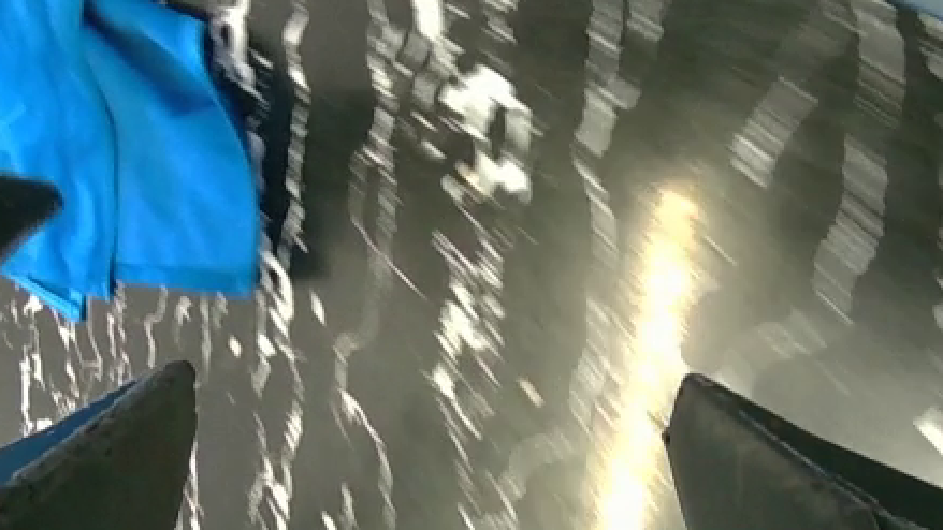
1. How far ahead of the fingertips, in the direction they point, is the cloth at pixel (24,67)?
Estimated 27.7 cm.
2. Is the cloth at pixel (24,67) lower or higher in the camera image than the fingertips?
The cloth at pixel (24,67) is higher in the camera image.
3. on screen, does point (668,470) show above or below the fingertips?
In the shot, point (668,470) is below the fingertips.
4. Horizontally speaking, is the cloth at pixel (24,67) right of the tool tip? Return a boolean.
false
